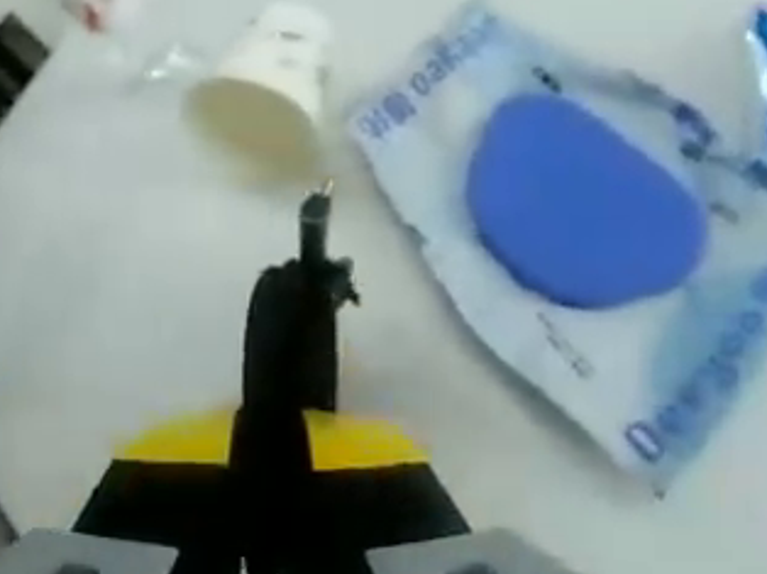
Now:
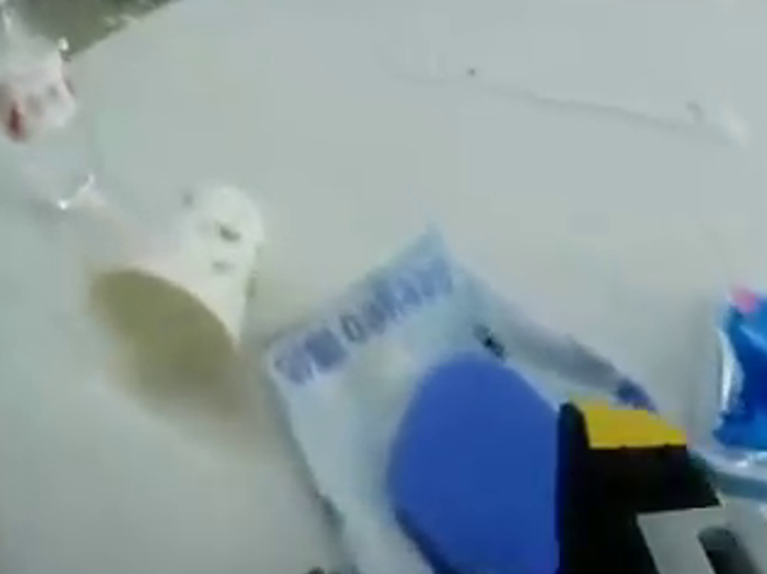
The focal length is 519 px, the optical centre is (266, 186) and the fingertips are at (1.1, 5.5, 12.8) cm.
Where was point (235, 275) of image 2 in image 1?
[304, 68]
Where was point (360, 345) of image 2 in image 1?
[428, 97]
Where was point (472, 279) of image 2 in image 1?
[523, 29]
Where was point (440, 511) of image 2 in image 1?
[516, 228]
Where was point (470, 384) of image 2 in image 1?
[533, 117]
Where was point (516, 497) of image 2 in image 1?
[587, 209]
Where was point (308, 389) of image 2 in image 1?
[387, 140]
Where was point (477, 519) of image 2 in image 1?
[552, 231]
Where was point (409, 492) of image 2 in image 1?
[486, 214]
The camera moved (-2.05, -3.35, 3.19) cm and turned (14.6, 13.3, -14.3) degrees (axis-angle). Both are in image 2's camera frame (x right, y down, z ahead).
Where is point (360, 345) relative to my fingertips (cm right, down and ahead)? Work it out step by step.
Same point in image 1: (428, 97)
Lens distortion: too large to triangulate
Depth ≈ 20.8 cm
Right of the camera ≈ 3.9 cm
Down from the camera ≈ 6.7 cm
Offset = (right, down, depth) − fingertips = (3.9, 6.7, 20.8) − (1.1, 5.5, 12.8) = (2.8, 1.2, 8.0) cm
Is that point where the fingertips would close? no
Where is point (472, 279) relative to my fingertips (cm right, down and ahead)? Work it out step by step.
Same point in image 1: (523, 29)
Lens distortion: too large to triangulate
Depth ≈ 22.4 cm
Right of the camera ≈ 9.5 cm
Down from the camera ≈ 4.3 cm
Offset = (right, down, depth) − fingertips = (9.5, 4.3, 22.4) − (1.1, 5.5, 12.8) = (8.4, -1.2, 9.6) cm
Is that point where the fingertips would close? no
